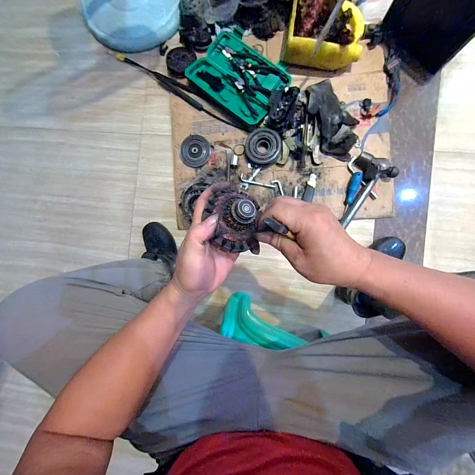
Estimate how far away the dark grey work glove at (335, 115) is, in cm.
69.9
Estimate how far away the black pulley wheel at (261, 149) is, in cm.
73.0
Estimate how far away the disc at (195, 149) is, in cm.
77.2
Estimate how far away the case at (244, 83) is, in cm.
74.4
